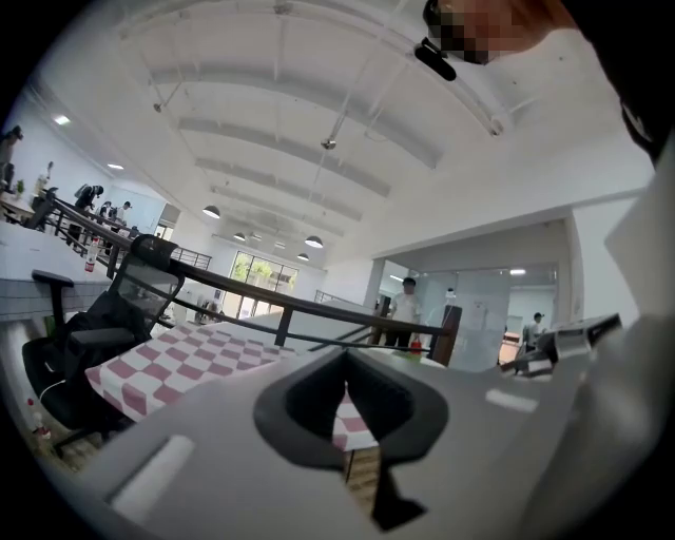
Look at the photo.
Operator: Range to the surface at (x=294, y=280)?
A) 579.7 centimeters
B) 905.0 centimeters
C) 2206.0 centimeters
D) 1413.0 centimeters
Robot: A
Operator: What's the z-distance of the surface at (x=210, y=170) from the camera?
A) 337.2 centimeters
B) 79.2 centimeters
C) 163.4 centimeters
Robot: A
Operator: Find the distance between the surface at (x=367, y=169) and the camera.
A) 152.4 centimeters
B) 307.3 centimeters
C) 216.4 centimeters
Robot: B
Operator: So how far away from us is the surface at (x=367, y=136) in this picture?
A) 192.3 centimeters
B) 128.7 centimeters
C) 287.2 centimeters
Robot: A
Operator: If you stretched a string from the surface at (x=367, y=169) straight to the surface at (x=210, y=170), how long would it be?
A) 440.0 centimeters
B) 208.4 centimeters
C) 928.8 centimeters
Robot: A
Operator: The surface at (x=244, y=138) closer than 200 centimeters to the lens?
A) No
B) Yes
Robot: A
